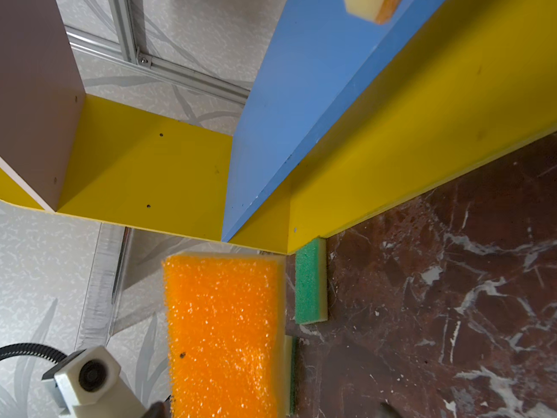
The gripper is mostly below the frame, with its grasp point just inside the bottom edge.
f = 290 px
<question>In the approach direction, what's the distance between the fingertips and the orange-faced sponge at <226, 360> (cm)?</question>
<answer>5.4 cm.</answer>
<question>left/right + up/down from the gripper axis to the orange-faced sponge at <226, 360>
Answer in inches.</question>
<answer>Left 0.8 in, down 1.3 in.</answer>
